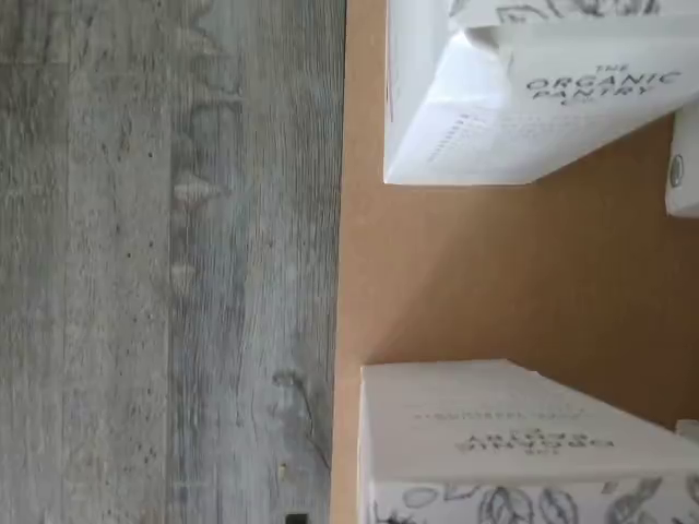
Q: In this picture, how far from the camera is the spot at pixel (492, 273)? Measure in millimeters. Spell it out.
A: two hundred ninety-six millimetres
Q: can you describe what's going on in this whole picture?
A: it's a view looking down at a grey wood-look surface on the left and a flat brown cardboard-like surface on the right. a few white cartons sit on the brown part, with dark printed lettering and leafy drawings on them. one is near the top, one near the bottom, and another is partly cut off at the right edge.
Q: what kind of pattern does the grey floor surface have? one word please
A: woodgrain
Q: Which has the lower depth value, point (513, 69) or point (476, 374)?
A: point (513, 69)
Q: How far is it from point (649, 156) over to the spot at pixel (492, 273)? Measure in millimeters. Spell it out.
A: eighty-seven millimetres
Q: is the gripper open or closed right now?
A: can't tell, no gripper clearly visible
